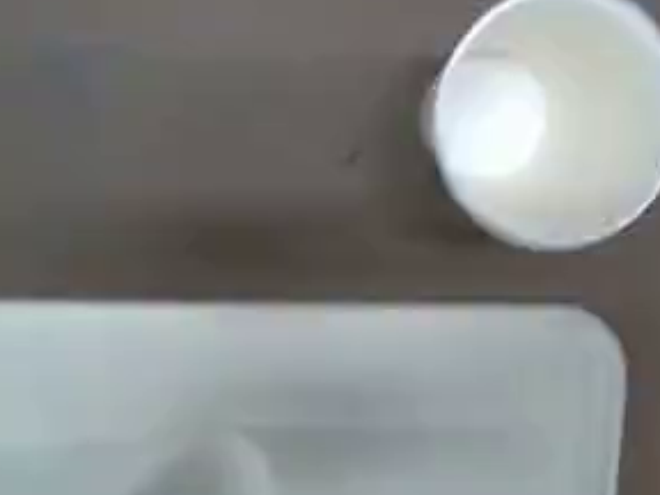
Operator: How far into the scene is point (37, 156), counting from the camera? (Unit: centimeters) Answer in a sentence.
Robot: Point (37, 156) is at a depth of 36.2 centimeters.
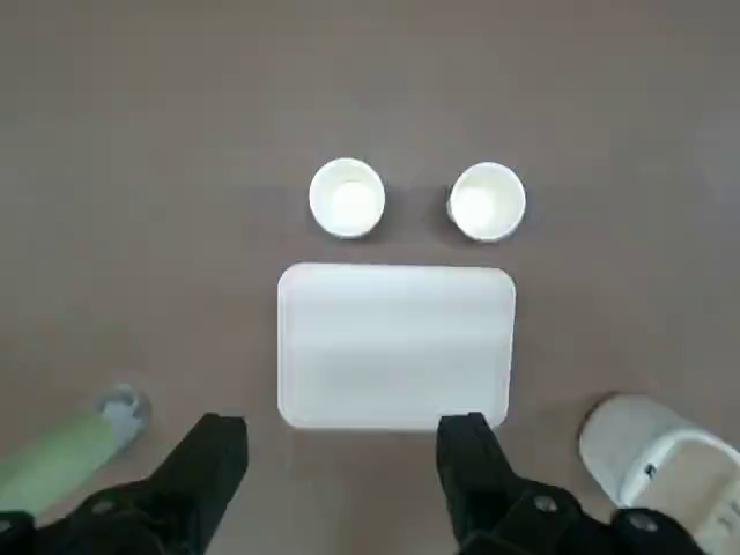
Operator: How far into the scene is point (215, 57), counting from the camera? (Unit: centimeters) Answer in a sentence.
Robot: Point (215, 57) is at a depth of 54.8 centimeters.
